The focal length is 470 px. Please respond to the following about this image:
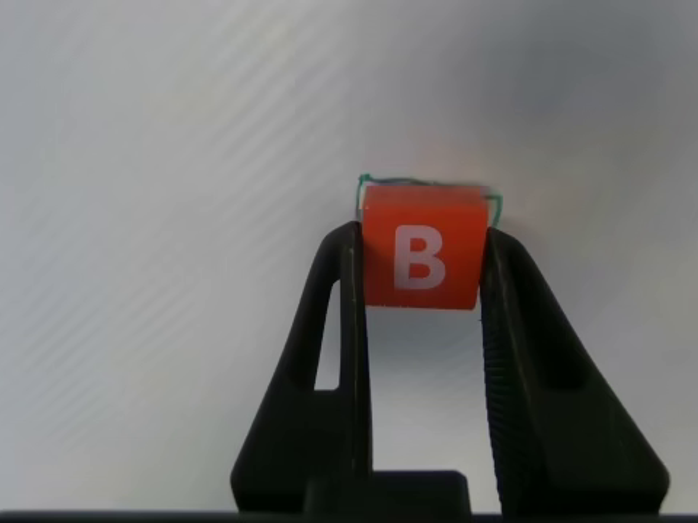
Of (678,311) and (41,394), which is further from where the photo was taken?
(41,394)

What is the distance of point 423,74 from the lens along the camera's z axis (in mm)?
115

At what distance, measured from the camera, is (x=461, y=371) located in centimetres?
16.1

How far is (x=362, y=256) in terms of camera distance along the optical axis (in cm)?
11.8

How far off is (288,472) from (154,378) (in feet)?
0.41

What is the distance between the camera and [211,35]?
116 mm

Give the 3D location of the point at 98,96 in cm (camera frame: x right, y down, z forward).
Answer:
(-6.6, -4.3, 12.7)

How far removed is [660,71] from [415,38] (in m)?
0.06

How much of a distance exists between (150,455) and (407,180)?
0.518 feet

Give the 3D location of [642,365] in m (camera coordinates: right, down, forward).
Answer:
(0.099, 0.035, 0.152)

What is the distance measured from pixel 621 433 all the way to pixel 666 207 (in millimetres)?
84

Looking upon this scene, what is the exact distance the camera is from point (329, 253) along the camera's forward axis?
114 millimetres

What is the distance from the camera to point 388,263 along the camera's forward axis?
118 millimetres

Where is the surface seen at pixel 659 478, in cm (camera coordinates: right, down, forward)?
(4.3, 3.0, 6.2)

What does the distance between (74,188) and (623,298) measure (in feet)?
0.55

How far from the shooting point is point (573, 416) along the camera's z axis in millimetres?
71

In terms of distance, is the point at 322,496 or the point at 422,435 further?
the point at 422,435

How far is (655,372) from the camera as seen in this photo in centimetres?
15.3

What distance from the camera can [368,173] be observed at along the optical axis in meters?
0.13

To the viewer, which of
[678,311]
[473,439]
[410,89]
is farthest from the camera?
[473,439]

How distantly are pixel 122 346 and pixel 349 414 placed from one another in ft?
0.40

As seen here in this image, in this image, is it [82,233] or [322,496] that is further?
[82,233]

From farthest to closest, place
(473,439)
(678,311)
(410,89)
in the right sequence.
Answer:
1. (473,439)
2. (678,311)
3. (410,89)
